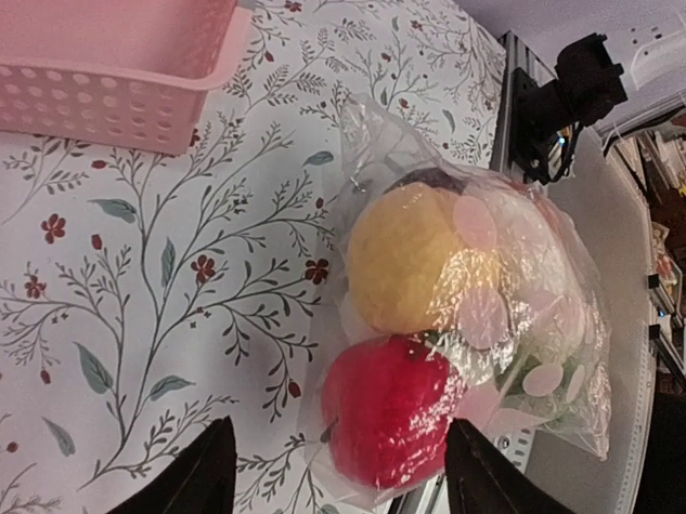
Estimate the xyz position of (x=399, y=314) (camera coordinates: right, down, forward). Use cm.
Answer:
(2.3, 2.4, 15.0)

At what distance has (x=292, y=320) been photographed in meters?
0.226

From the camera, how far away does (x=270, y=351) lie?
0.215m

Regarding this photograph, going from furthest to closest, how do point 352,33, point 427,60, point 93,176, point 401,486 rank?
point 427,60, point 352,33, point 93,176, point 401,486

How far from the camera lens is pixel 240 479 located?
0.186 meters

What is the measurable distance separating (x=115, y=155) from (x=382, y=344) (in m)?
0.191

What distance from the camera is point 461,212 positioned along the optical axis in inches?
5.98

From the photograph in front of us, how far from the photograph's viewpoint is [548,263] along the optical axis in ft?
0.550

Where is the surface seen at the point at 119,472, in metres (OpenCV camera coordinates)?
(-0.123, 0.120, 0.155)

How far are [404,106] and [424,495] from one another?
0.333 meters

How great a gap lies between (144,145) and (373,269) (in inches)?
6.11

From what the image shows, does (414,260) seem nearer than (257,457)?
Yes

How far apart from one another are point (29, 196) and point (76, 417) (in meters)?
0.130

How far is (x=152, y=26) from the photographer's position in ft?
0.711

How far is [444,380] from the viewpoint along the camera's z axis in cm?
13.9

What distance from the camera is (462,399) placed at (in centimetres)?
14.1

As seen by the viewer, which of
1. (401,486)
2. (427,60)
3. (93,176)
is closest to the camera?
(401,486)

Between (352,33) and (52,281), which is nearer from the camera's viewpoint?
(52,281)

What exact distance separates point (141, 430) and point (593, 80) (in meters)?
0.503

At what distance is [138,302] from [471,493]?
0.611ft

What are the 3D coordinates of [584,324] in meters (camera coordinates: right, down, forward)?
(0.142, 0.040, 0.184)

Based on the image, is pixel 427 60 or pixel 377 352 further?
pixel 427 60

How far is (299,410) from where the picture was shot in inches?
8.43
